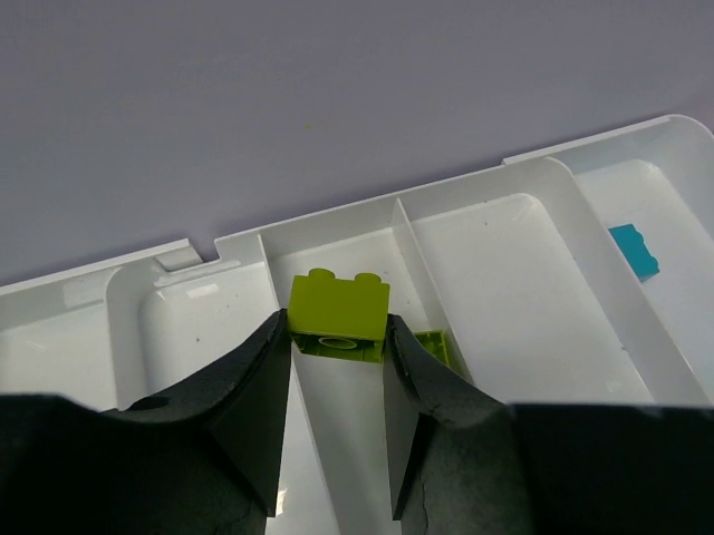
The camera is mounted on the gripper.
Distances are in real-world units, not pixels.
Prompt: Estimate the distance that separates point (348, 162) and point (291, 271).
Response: 7.7 cm.

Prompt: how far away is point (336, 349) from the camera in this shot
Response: 15.4 cm.

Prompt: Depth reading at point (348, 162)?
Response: 21.8 cm.

